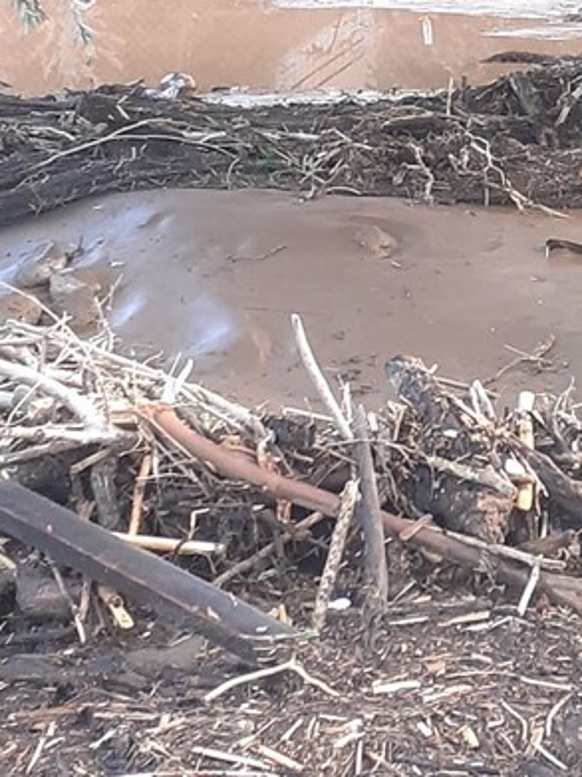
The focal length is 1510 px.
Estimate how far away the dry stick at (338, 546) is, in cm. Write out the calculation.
Edge pixels: (354, 476), (315, 635)
Physical size ~ 39.3 cm
Size in pixels = sqrt((354 - 315)**2 + (635 - 476)**2) = 164 px
Depth = focal length * physical size / size in pixels = 1510 * 39.3 / 164 = 361.8 cm
